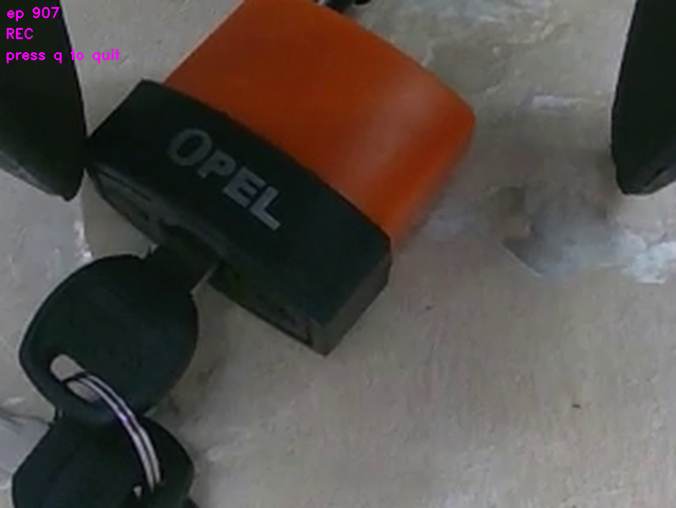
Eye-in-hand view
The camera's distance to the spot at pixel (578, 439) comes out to 14.0 centimeters.
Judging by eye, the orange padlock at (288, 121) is 13.4 centimeters from the camera.
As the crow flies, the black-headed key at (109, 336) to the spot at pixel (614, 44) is 9.7 centimeters.
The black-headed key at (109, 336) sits 13.0 centimeters from the camera.
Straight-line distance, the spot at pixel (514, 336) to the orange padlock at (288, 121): 4.8 centimeters.
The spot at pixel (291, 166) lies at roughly 13.0 centimeters from the camera.
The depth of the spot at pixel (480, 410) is 14.2 centimeters.
